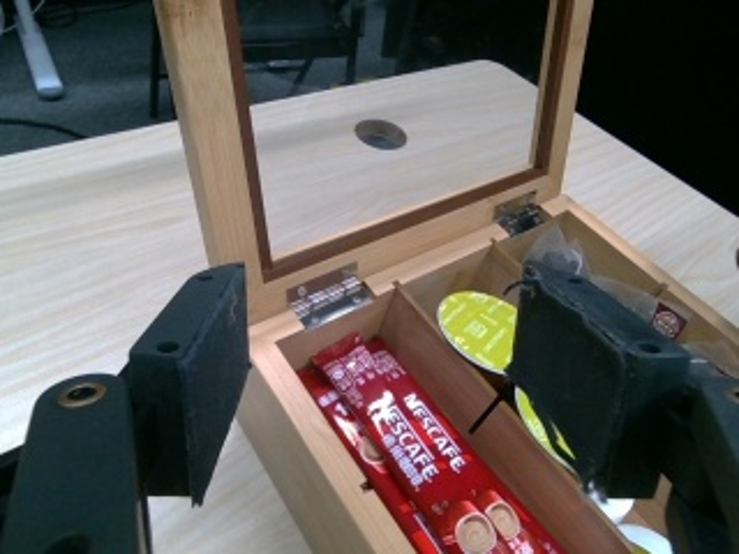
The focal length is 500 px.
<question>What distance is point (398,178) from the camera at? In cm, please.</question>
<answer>It's 24.7 cm away.</answer>
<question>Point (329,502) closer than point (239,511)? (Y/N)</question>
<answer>Y</answer>
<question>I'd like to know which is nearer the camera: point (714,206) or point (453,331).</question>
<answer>Point (453,331) sits closer.</answer>
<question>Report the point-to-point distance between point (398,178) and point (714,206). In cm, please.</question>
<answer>Straight line: 40.1 cm.</answer>
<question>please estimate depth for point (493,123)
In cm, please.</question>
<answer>About 27.9 cm from the camera.</answer>
